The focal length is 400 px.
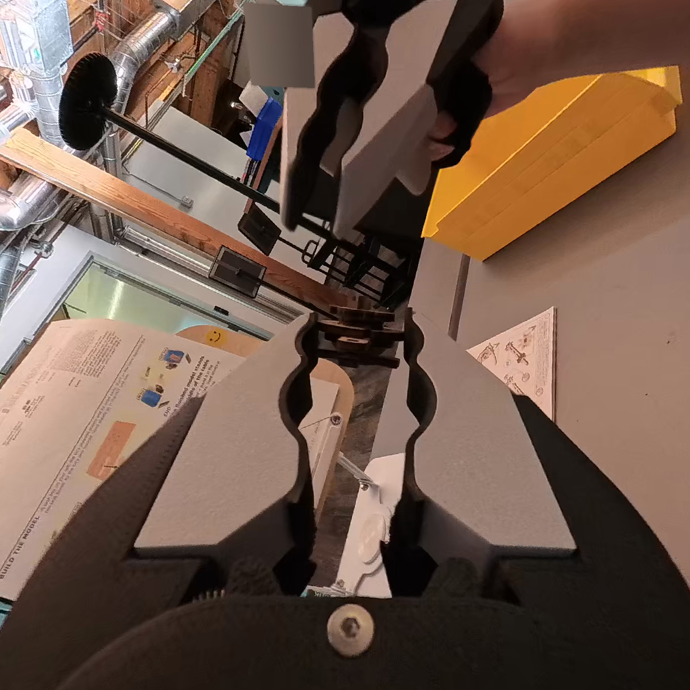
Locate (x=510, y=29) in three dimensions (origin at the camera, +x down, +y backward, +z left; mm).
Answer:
(-165, -210, -88)

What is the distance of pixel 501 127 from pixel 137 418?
63.7cm

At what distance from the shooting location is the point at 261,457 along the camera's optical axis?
0.080m

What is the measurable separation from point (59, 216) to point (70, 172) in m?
1.332

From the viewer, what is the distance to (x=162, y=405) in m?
0.446

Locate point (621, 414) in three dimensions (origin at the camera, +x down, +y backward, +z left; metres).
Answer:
(0.054, -0.295, -0.212)

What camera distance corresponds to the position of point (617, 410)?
298mm

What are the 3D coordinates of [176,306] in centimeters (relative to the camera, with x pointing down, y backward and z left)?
(-39.0, -431.0, 175.5)

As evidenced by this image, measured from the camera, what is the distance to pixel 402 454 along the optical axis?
0.548 metres

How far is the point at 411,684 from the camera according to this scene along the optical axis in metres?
0.044

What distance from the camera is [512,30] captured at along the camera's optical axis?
0.691 ft

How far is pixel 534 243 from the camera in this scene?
49.5 cm

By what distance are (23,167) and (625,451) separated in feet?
11.694

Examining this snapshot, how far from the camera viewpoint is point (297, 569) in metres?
0.364

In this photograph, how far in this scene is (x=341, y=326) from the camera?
128mm

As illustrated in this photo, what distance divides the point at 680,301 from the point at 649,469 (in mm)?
130
